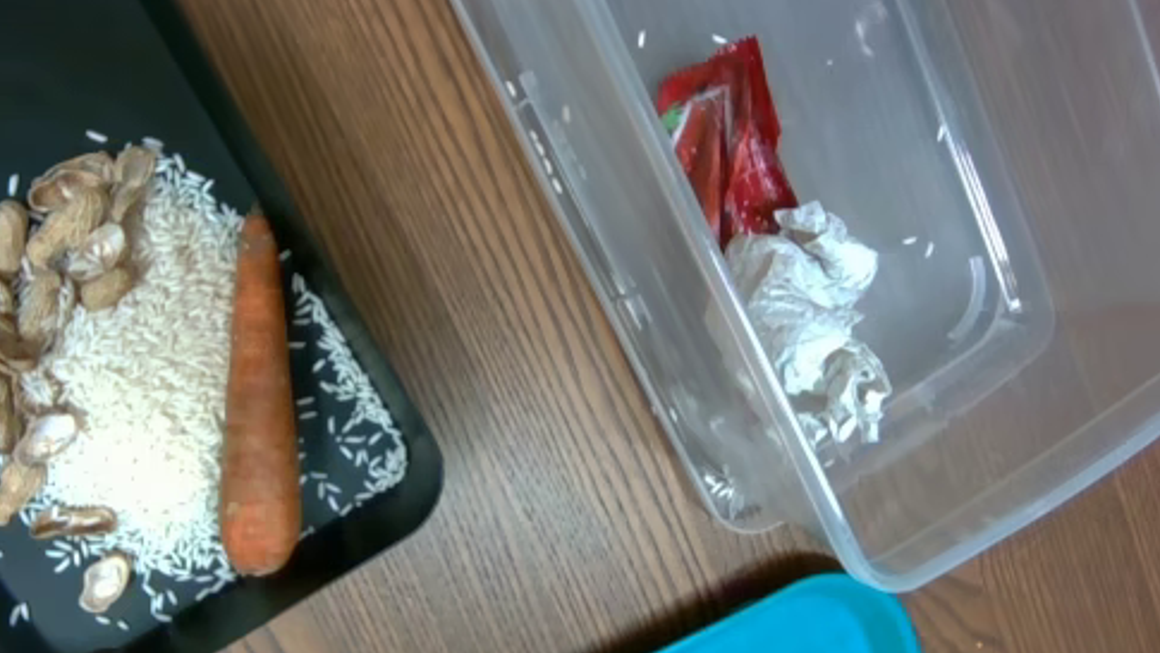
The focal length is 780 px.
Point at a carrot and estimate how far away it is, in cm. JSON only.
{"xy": [252, 393], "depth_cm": 26.8}
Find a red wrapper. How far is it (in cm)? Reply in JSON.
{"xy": [730, 130], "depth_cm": 29.0}
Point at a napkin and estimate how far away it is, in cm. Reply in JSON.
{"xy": [814, 321], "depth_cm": 25.8}
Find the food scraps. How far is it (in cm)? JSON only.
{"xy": [144, 345], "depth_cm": 27.0}
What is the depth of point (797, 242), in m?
0.284
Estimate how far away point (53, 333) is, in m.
0.263
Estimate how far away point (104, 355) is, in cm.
26.7
